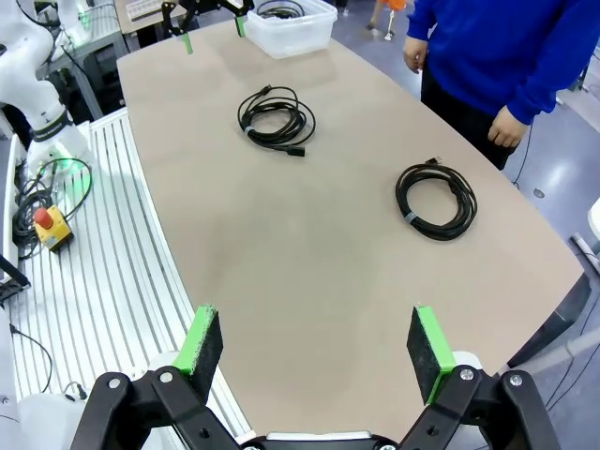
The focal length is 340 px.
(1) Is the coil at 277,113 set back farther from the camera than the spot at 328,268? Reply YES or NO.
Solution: YES.
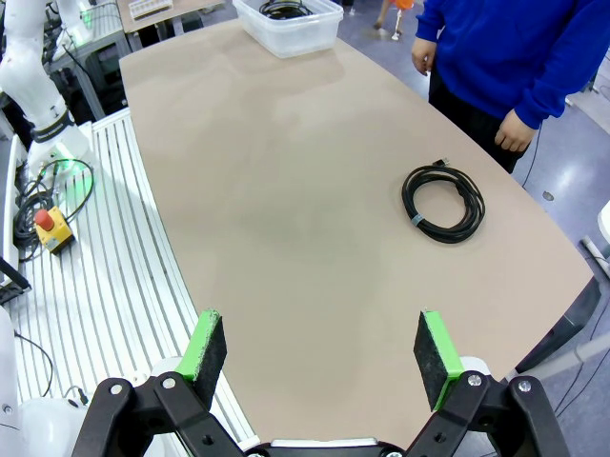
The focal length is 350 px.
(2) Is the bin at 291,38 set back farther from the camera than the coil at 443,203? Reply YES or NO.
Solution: YES.
